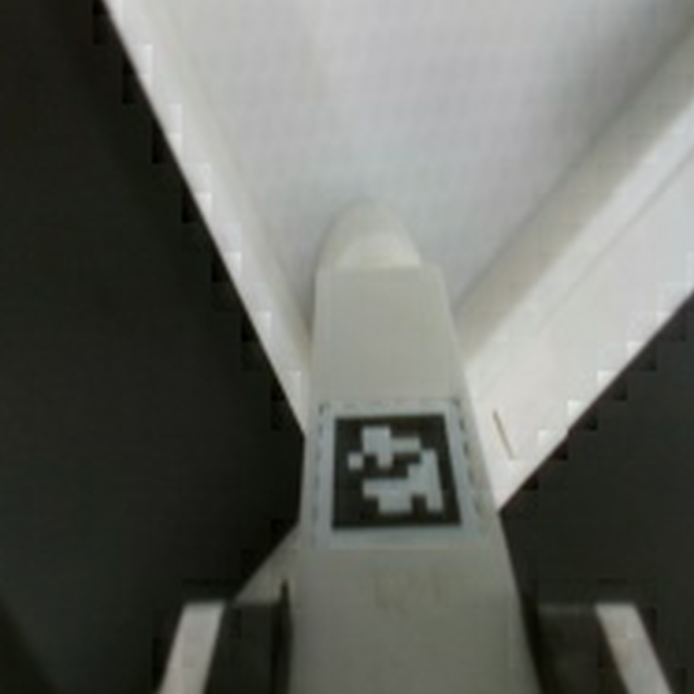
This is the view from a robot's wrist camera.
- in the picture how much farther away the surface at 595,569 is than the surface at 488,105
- Estimated 3.5 cm.
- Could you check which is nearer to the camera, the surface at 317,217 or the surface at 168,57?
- The surface at 168,57 is nearer.
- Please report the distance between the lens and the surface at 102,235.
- That's 17.4 cm.
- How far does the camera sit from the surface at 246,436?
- Depth: 19.0 cm.
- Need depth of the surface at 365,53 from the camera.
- Around 16.9 cm.
